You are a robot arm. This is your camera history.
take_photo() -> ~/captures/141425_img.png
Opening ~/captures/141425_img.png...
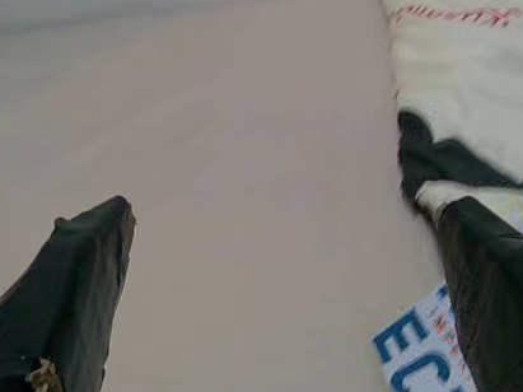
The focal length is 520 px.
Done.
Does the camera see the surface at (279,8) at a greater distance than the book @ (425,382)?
yes
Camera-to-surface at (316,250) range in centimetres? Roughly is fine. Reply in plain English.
Around 48 centimeters.
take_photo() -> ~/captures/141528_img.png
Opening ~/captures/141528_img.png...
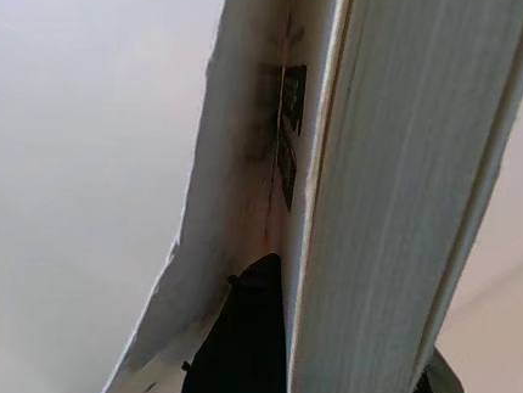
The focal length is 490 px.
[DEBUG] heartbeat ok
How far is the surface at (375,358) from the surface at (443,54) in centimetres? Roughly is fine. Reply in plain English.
Around 4 centimeters, point to point.
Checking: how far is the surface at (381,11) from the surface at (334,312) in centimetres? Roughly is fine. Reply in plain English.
The distance is about 3 centimeters.
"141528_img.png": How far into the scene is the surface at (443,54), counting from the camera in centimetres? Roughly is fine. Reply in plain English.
5 centimeters or so.
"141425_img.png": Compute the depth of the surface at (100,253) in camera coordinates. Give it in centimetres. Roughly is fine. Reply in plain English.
9 centimeters or so.
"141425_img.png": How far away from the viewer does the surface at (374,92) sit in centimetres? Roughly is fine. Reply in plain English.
63 centimeters or so.
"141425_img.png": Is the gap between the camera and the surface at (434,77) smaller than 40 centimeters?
no
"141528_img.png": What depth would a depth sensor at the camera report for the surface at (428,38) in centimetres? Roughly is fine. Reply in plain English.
Around 5 centimeters.
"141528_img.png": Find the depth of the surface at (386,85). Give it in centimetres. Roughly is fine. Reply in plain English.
6 centimeters, roughly.
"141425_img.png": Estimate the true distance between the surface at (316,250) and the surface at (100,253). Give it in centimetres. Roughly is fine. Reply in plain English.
It's about 40 centimeters.
